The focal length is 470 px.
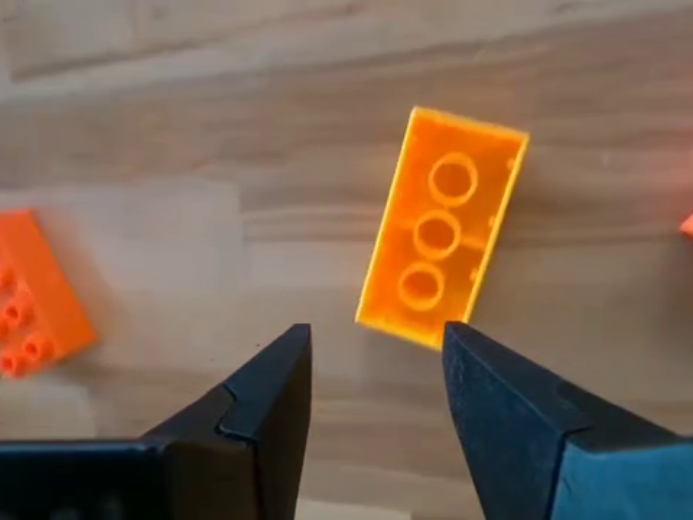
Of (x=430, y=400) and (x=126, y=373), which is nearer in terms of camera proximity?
(x=430, y=400)

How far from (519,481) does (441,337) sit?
6.9 centimetres

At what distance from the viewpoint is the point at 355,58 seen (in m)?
0.155

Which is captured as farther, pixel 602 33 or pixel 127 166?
pixel 127 166

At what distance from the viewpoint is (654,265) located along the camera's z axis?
0.144 m

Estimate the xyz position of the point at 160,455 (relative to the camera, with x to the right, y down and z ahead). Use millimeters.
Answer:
(-14, 15, 35)

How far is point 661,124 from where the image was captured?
13.7 centimetres

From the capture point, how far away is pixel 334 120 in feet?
0.526

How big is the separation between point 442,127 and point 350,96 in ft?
0.139

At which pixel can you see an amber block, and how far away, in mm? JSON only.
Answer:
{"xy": [441, 228], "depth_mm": 137}

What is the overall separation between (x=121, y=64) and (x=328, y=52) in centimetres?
8.2

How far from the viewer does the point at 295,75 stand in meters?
0.161

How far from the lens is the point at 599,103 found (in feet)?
0.460

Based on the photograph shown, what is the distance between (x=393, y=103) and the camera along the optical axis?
15.5cm

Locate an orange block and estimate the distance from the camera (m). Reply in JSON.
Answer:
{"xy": [16, 289], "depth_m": 0.184}

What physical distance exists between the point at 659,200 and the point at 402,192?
0.254 feet

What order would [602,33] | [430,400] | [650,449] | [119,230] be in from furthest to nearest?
[119,230] → [430,400] → [602,33] → [650,449]

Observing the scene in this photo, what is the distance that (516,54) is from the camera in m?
0.143

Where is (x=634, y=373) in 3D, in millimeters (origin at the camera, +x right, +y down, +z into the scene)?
(92, 36, 151)
